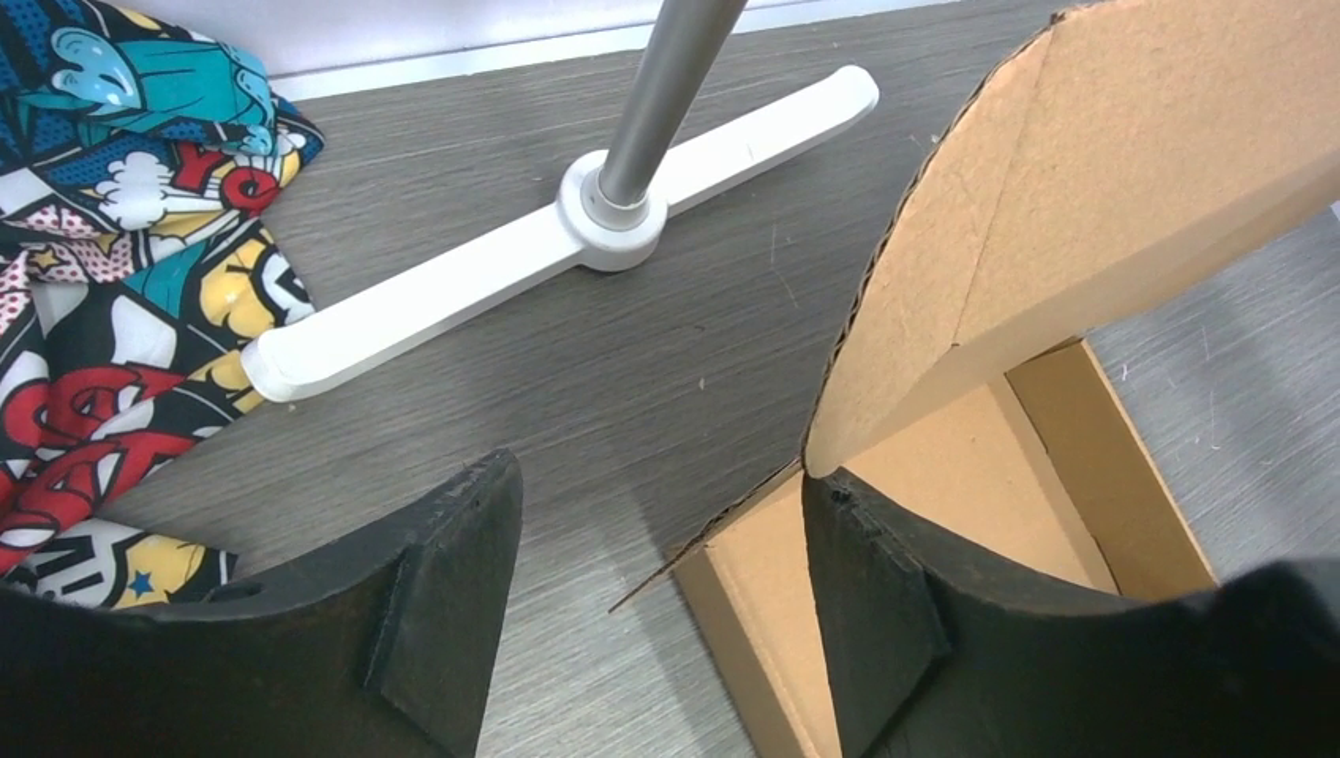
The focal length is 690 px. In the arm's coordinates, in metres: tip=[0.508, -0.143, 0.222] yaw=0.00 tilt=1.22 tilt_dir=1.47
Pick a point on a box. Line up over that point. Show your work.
Box: at (1031, 196)
Where the gripper would land: (547, 548)
Error right in the picture ≈ 0.039 m
Error up in the picture ≈ 0.030 m
Picture right, in the arm's axes = (cos(yaw), sin(yaw)) = (cos(0.00), sin(0.00)) = (1.000, 0.000)
Picture up, in the arm's axes = (-sin(yaw), cos(yaw)) = (0.000, 1.000)
Move = error right * picture right + error up * picture up = 0.039 * (1.000, 0.000) + 0.030 * (0.000, 1.000) = (0.039, 0.030) m
New position = tip + move = (0.508, -0.143) + (0.039, 0.030) = (0.547, -0.113) m
Length of the move = sqrt(0.039^2 + 0.030^2) = 0.049 m
Lined up before the move (within 0.02 m)? 0.049 >= 0.02, so no
